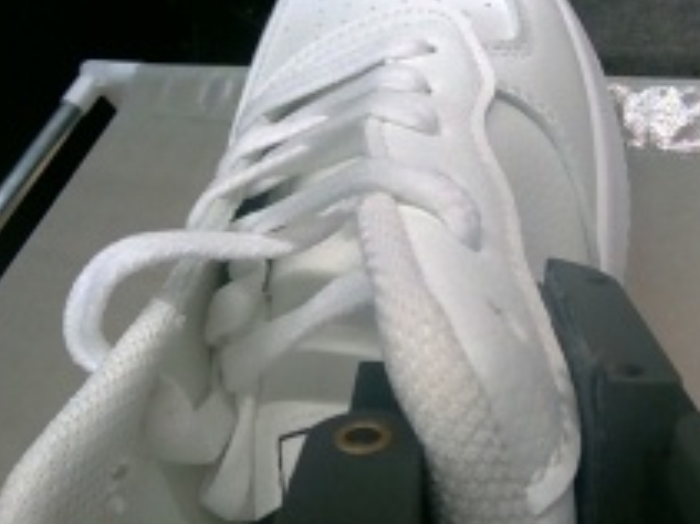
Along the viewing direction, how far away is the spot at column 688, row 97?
21.0 centimeters

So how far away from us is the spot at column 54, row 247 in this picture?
29.7 centimeters

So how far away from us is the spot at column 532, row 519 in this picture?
7.1 centimeters

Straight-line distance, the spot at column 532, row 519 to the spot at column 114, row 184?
26.6 centimeters

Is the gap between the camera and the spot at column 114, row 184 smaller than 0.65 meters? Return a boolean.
true

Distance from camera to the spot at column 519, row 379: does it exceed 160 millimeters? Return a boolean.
false

